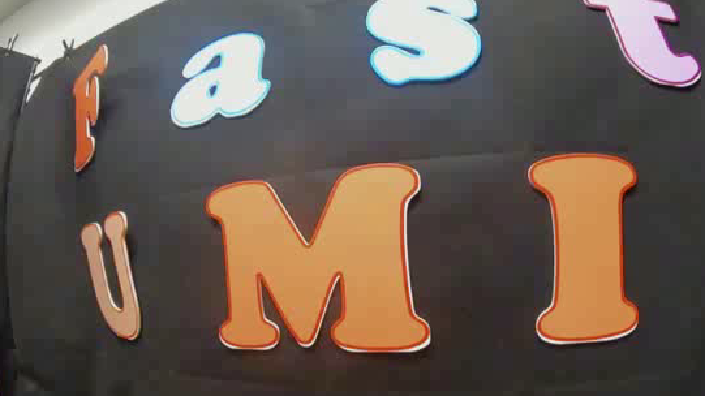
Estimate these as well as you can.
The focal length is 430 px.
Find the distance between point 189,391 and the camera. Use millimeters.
616 millimeters
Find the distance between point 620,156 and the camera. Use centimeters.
49.8 centimeters
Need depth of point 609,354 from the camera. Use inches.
18.1 inches
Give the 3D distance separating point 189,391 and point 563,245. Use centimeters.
65.7 centimeters
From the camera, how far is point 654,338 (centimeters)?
44.6 centimeters
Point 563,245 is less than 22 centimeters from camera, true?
no
